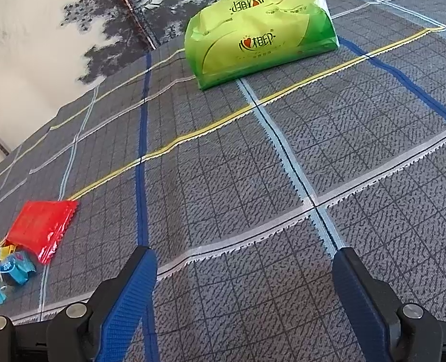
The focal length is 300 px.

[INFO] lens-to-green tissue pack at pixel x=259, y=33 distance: 22.4 cm
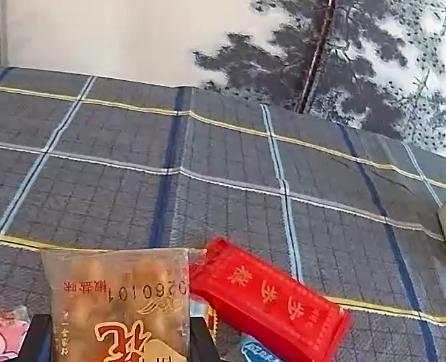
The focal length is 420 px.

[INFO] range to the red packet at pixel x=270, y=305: 24.7 cm
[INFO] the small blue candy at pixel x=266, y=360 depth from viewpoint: 20.0 cm
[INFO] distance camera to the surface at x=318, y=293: 28.2 cm
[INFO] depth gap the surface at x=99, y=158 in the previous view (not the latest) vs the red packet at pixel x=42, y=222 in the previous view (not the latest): 5.3 cm
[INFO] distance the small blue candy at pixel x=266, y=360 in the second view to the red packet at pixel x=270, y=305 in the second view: 5.0 cm
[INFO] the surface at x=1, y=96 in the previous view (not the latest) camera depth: 55.0 cm
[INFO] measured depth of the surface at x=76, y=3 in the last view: 56.3 cm
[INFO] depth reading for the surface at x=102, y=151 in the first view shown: 28.8 cm
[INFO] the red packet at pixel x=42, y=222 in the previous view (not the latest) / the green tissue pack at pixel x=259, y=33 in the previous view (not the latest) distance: 25.0 cm
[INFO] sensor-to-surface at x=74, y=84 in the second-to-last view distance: 58.9 cm
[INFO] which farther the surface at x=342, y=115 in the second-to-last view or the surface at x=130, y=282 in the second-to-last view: The surface at x=342, y=115 in the second-to-last view
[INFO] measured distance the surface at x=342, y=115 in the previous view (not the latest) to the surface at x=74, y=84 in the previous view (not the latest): 61.3 cm
